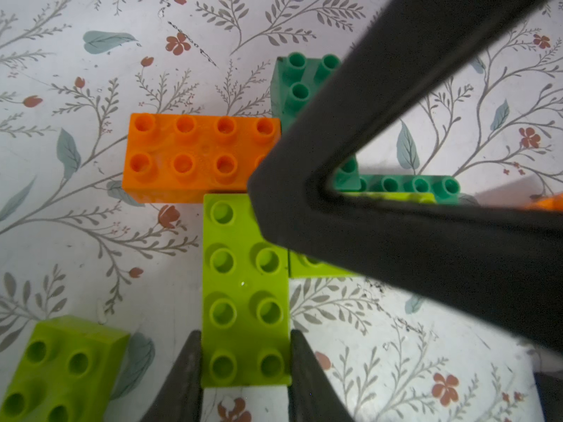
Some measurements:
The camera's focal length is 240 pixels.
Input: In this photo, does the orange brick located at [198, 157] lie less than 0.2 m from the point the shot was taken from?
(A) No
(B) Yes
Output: (B)
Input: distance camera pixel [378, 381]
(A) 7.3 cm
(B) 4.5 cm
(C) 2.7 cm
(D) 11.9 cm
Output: (D)
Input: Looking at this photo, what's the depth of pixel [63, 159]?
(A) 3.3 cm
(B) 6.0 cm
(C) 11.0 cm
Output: (C)
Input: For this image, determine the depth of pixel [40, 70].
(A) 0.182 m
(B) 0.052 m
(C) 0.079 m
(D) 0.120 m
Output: (D)
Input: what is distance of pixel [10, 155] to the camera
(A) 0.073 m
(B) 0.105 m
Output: (B)
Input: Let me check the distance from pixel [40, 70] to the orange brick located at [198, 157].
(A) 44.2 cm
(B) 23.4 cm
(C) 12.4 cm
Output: (C)
